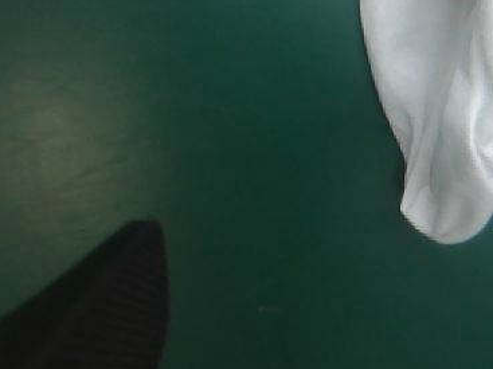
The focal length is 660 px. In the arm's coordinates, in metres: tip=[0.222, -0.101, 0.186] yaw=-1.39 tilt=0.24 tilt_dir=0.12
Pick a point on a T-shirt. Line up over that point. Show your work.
T-shirt: pixel (450, 193)
Going straight down, the gripper lands at: (336, 147)
Error right in the picture ≈ 0.035 m
Error up in the picture ≈ -0.012 m
Picture right, in the arm's axes = (cos(yaw), sin(yaw)) = (cos(-1.39), sin(-1.39)) = (0.180, -0.984)
Picture up, in the arm's axes = (-sin(yaw), cos(yaw)) = (0.984, 0.180)
Move = error right · picture right + error up · picture up = 0.035 · (0.180, -0.984) + (-0.012) · (0.984, 0.180) = (-0.006, -0.037) m
Goal = tip + move = (0.222, -0.101) + (-0.006, -0.037) = (0.216, -0.138) m
Length of the move = √((-0.006)² + (-0.037)²) = 0.037 m
Lined up before the move (within 0.02 m)? 0.037 ≥ 0.02, so no
